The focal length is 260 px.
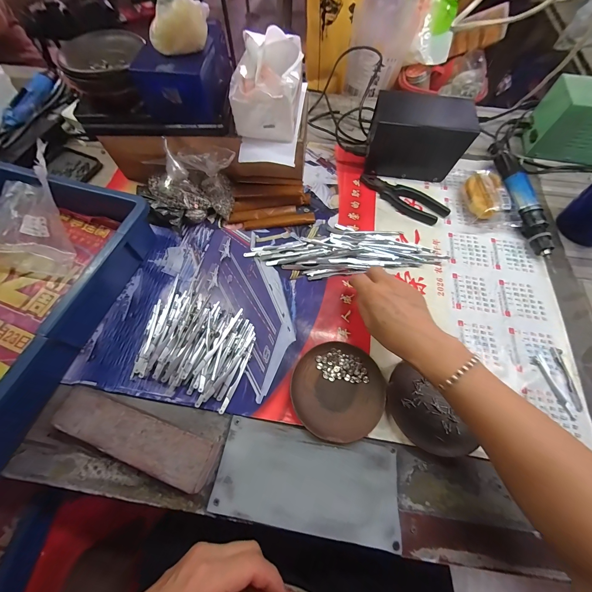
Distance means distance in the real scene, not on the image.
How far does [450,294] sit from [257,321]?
30.1 cm

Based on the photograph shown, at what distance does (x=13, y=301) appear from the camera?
39.5cm

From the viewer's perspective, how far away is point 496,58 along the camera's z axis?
1.120 meters

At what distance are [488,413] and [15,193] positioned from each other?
699 mm

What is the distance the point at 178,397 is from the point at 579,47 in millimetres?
1351

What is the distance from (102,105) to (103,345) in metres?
0.351

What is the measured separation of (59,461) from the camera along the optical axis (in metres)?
0.307

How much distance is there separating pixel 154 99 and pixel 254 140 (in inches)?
5.65

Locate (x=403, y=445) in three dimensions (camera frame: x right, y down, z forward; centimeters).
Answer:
(12.8, 17.9, 31.1)

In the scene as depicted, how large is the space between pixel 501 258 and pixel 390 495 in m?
0.401

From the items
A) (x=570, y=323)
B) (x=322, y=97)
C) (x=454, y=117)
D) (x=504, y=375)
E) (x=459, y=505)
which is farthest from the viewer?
(x=322, y=97)

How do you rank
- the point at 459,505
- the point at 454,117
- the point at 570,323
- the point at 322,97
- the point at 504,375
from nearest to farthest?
the point at 459,505 → the point at 504,375 → the point at 570,323 → the point at 454,117 → the point at 322,97

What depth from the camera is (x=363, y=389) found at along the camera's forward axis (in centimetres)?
33.2

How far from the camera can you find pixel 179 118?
0.389m

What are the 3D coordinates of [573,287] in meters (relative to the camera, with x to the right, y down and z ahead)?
(0.443, -0.013, 0.414)

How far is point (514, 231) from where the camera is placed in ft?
1.494

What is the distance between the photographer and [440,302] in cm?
40.0

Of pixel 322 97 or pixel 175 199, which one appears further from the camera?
pixel 322 97

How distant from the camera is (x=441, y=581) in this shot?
36.5 centimetres

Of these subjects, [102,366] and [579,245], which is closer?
[102,366]

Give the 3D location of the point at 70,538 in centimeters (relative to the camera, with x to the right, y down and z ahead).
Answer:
(-39.0, 41.9, 45.0)

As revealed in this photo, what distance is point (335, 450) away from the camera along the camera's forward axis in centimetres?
30.5

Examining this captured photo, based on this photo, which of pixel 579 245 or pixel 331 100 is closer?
pixel 579 245
